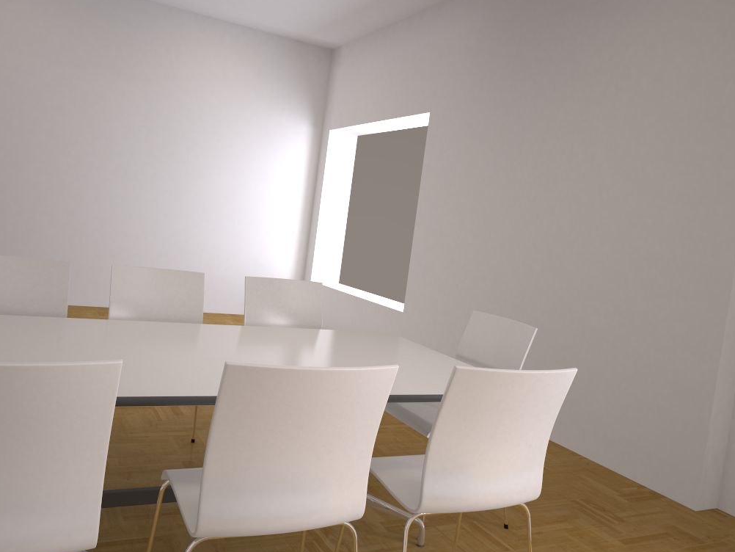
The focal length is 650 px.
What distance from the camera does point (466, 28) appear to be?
5759 mm

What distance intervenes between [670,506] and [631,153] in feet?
6.83

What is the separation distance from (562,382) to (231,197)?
6.49m

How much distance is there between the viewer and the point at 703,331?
3562 mm

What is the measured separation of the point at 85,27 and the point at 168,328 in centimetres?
547

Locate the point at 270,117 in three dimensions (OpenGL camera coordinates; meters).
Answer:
(-1.21, 1.98, -8.07)

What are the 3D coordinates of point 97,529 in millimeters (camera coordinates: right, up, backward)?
(-622, -583, -1508)

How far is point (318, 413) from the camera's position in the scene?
1.66m

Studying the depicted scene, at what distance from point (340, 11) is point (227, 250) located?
10.2 feet

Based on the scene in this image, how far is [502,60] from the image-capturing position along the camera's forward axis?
5276mm

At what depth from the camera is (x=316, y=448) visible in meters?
1.71

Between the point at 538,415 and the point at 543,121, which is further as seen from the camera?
the point at 543,121

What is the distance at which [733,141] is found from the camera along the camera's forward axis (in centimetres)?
349

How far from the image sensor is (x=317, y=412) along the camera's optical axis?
1658mm

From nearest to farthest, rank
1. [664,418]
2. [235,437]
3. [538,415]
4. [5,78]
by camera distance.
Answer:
[235,437]
[538,415]
[664,418]
[5,78]

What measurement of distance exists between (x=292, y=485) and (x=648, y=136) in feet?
10.8

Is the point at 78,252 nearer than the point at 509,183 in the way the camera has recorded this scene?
No

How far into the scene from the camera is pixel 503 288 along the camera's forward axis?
5.05 metres

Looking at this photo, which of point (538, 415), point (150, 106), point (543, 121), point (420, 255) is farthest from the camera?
point (150, 106)

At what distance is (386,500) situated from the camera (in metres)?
3.14

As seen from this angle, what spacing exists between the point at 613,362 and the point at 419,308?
2266 millimetres

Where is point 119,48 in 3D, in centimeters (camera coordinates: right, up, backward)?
(-276, 253, -718)
